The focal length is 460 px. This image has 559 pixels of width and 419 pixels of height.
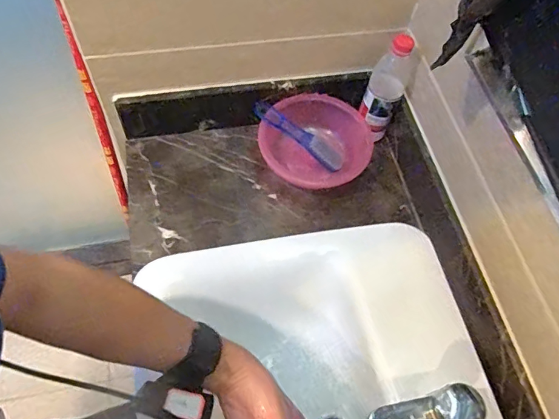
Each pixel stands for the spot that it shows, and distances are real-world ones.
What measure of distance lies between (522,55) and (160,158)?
0.601 meters

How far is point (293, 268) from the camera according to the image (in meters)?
0.681

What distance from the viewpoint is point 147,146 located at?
858 mm

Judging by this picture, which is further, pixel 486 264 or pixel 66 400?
pixel 66 400

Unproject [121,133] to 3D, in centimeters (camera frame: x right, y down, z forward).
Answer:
(-28.6, -13.8, 83.9)

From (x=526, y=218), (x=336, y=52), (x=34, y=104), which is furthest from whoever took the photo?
(x=34, y=104)

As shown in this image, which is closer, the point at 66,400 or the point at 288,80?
the point at 288,80

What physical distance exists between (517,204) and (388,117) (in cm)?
31.2

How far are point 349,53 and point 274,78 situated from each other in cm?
13.8

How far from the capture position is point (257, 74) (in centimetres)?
80.9

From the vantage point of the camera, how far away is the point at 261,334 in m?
0.692

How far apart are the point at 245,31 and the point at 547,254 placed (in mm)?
538

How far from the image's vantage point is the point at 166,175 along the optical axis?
82.8 centimetres

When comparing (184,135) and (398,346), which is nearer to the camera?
(398,346)

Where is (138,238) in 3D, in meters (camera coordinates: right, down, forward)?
(-0.237, 0.049, 0.778)

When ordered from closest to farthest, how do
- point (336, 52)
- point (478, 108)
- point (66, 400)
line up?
point (478, 108)
point (336, 52)
point (66, 400)

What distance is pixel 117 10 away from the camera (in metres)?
0.685

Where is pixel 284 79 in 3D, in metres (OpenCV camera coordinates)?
(0.009, -0.233, 0.827)

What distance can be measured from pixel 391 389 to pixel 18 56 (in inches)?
34.00

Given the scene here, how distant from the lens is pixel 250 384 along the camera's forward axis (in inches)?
18.07

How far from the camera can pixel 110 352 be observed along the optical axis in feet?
1.348

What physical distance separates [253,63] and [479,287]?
50.7cm

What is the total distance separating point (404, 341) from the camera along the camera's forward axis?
24.88 inches
